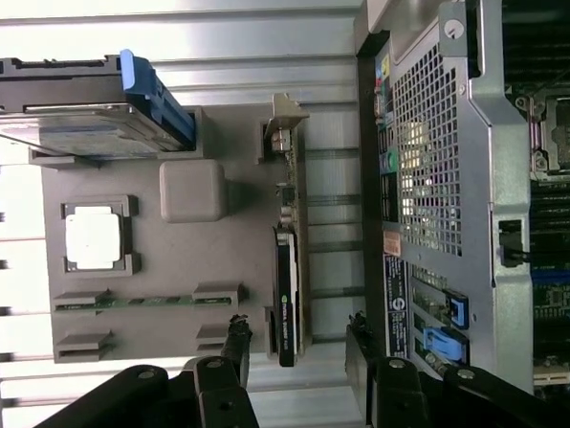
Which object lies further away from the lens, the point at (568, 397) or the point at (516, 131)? point at (568, 397)
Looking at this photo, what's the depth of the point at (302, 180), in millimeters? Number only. 317
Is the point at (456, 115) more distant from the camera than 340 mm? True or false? false
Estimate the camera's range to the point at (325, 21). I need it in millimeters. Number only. 320
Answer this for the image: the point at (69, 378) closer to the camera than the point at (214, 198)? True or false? false
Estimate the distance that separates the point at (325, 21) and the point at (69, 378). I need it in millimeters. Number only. 379
